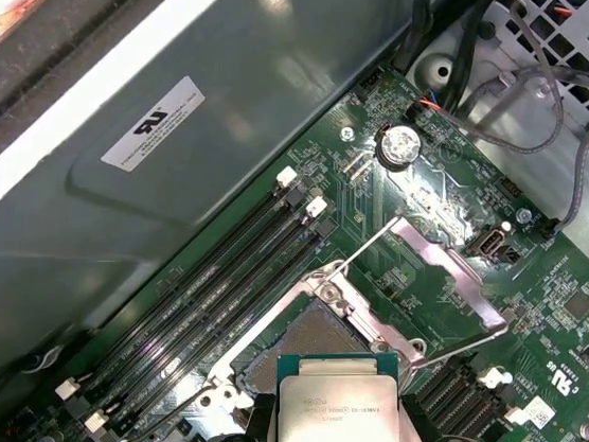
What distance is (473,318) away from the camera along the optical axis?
208 millimetres

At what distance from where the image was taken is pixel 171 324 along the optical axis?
0.210 meters

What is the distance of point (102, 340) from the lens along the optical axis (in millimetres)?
212

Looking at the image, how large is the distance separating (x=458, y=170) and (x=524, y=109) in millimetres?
59

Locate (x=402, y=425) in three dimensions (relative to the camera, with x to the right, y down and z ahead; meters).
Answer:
(0.037, 0.070, 0.138)

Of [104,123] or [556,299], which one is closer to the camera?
[104,123]

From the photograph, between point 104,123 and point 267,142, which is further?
point 267,142

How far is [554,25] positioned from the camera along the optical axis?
8.06 inches

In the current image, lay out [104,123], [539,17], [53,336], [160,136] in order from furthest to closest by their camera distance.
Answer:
[539,17], [53,336], [160,136], [104,123]

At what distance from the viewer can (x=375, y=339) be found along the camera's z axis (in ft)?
0.660

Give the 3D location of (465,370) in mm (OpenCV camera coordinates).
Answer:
(80, 70, 191)

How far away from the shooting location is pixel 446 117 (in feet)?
0.659

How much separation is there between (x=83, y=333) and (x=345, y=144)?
0.164 m

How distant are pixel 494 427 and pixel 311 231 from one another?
128 mm

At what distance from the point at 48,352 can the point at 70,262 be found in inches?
3.05

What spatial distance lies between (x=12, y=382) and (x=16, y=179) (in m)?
0.160

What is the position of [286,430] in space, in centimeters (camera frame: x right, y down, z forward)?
(-0.3, 7.4, 14.6)

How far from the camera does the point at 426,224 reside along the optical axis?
215mm

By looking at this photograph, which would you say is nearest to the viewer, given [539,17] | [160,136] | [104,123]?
[104,123]

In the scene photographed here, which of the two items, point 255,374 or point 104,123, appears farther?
point 255,374

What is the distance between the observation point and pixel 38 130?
6.9 centimetres

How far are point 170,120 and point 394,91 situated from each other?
14.4cm

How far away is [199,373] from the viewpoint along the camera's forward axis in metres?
0.209
